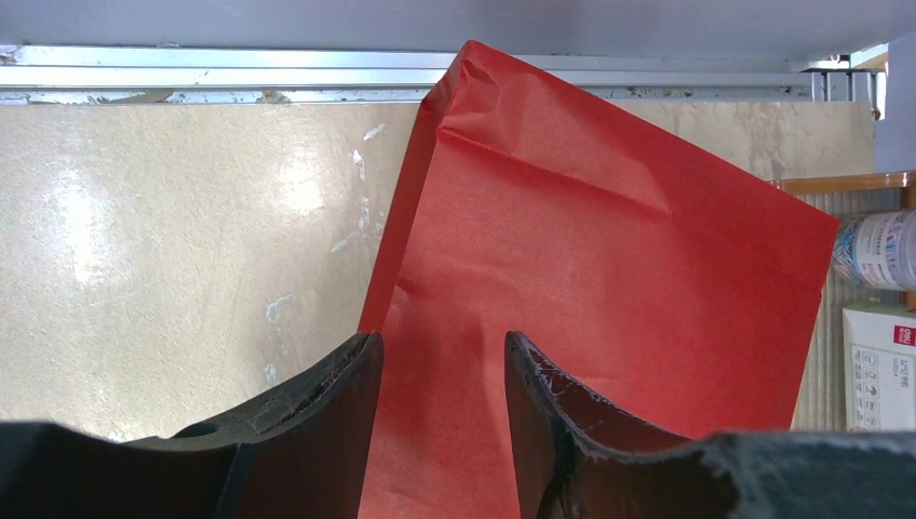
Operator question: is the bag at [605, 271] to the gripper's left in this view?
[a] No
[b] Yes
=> [a] No
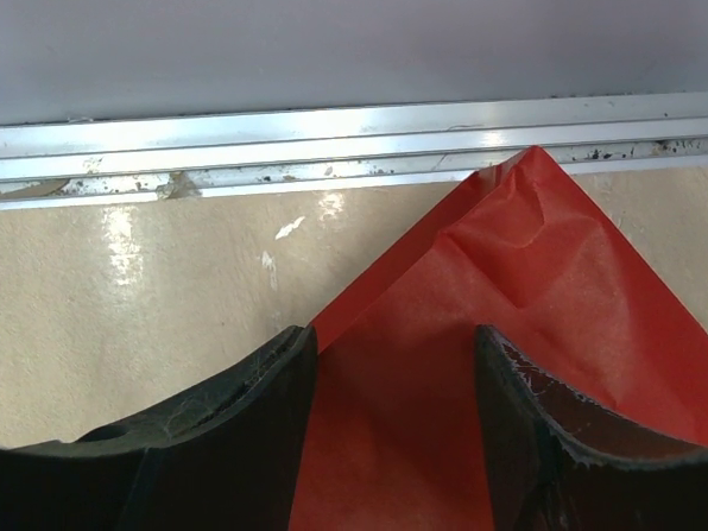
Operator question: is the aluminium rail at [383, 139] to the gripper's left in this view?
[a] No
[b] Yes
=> [b] Yes
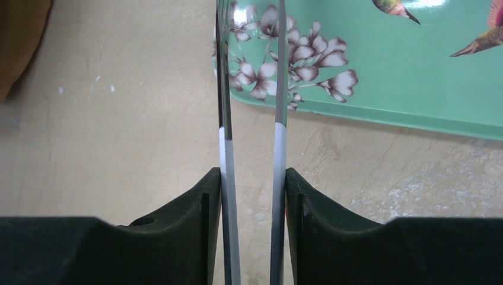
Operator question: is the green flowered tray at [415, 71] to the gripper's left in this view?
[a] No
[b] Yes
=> [a] No
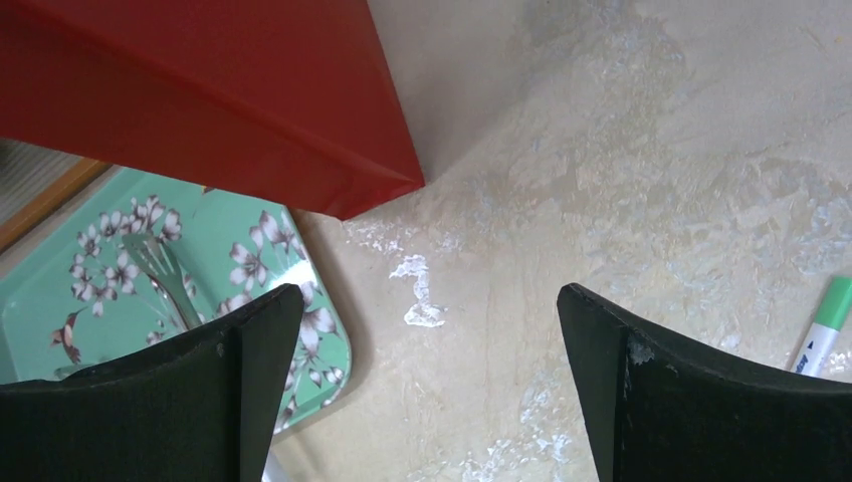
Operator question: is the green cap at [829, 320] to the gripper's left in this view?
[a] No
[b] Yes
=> [a] No
